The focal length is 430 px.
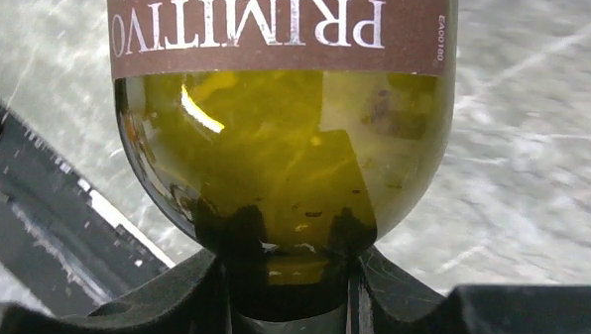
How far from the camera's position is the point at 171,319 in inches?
2.61

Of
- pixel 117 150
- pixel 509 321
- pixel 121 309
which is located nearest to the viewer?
pixel 509 321

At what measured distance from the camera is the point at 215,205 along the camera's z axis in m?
0.09

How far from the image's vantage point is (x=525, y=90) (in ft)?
0.73

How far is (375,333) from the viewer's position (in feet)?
0.22

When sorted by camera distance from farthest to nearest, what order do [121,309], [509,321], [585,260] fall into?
[585,260] → [121,309] → [509,321]

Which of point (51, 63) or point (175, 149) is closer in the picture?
point (175, 149)

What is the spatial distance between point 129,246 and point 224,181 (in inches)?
10.85

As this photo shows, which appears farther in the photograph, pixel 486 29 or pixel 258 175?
pixel 486 29

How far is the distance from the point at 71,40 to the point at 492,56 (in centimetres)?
29.1

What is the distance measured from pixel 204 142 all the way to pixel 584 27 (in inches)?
8.56

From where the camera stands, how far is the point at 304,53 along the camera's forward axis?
0.08 metres

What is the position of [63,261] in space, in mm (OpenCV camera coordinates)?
(-186, 76, 350)

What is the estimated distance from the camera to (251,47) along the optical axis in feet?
0.25

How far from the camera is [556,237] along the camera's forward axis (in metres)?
0.22

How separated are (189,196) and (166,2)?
0.04 metres

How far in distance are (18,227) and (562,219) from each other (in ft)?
1.32

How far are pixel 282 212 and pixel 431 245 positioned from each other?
18.7 cm

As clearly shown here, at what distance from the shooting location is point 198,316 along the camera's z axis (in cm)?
8.0

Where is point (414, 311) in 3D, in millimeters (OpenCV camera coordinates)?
(19, 24, 68)

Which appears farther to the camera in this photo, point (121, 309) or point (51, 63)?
point (51, 63)

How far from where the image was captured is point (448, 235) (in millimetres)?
245

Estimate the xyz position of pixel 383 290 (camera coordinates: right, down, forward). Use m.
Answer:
(0.017, 0.024, 0.082)
